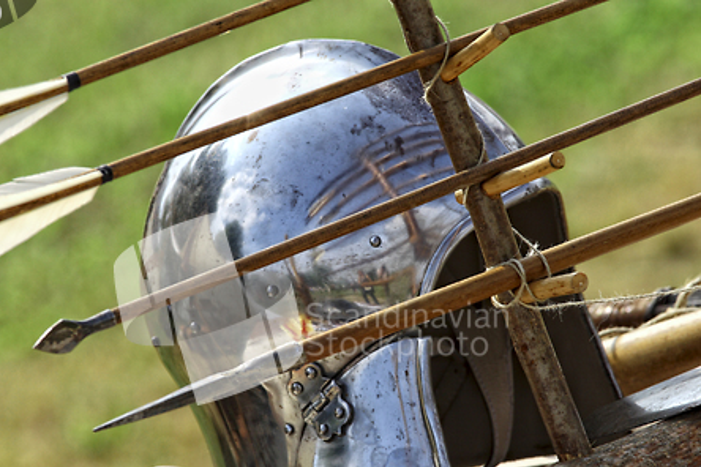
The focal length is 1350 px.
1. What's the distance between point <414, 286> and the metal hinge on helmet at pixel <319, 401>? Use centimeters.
10.0 cm
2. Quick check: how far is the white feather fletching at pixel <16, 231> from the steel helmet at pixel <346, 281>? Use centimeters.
26.6 cm
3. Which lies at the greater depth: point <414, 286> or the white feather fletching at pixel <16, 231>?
point <414, 286>
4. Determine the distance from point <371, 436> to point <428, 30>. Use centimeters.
26.3 cm
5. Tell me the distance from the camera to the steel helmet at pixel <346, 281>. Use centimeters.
91.0 cm
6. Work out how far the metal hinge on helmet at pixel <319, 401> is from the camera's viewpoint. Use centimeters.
90.2 cm
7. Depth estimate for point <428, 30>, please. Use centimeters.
82.6 cm
